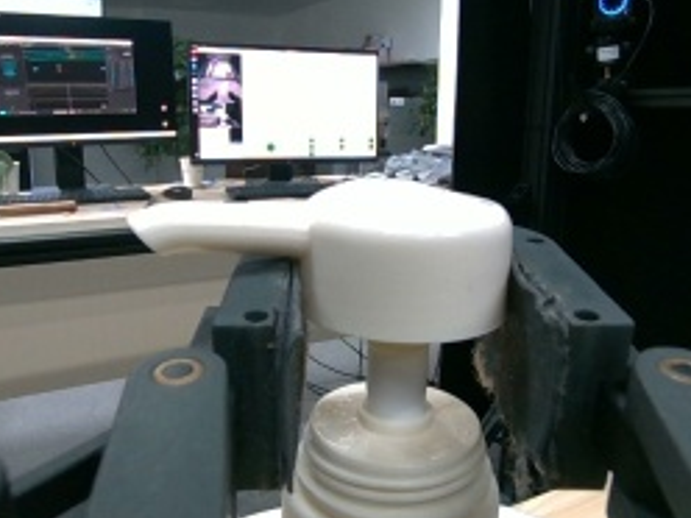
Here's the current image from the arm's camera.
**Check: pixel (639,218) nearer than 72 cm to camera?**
No

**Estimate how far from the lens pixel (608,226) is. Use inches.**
Close to 51.1 in.

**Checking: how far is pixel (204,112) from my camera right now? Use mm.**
Depth: 1800 mm.

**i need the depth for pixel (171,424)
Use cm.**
The depth is 6.4 cm.

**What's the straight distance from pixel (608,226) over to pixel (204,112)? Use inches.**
About 46.1 in, straight-line.

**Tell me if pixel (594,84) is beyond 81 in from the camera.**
No

